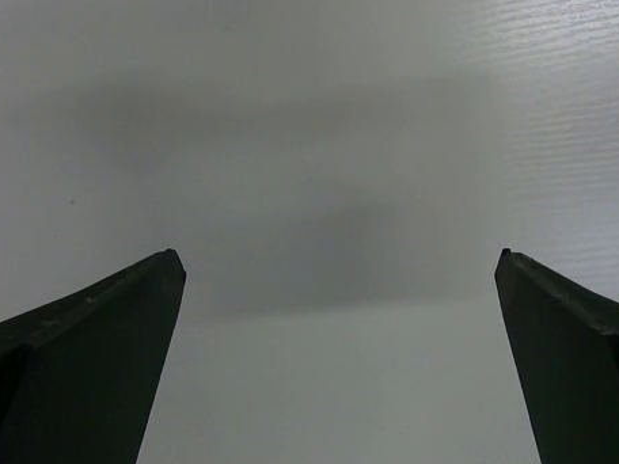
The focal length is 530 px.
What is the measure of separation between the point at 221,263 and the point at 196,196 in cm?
3.4

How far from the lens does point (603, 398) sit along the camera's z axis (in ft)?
0.268

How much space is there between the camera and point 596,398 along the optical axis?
0.276 ft

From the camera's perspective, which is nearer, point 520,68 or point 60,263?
point 520,68

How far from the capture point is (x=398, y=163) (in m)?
0.218

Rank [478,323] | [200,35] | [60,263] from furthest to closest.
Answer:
[60,263], [478,323], [200,35]

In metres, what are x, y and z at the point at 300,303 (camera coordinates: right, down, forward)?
(-0.004, 0.033, 0.252)

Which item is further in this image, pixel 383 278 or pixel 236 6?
pixel 383 278

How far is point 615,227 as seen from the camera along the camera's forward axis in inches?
8.25

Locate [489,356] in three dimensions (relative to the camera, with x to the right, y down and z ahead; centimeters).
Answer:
(8.3, 5.8, 24.4)

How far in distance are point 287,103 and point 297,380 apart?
136 millimetres

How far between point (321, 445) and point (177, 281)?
169 mm

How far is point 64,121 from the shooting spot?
0.241 m

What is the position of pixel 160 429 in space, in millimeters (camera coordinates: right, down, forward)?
(-78, 105, 298)

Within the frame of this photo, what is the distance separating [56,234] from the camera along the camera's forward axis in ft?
0.865

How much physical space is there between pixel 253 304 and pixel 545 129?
15.2 centimetres

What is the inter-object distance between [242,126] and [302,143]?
26 mm

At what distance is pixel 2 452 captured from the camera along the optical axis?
81 mm

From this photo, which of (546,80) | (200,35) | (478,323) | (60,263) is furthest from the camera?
(60,263)

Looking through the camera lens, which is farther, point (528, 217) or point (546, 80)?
point (528, 217)

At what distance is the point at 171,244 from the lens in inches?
9.98

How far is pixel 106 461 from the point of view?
111mm

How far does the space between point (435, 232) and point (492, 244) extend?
0.082 feet
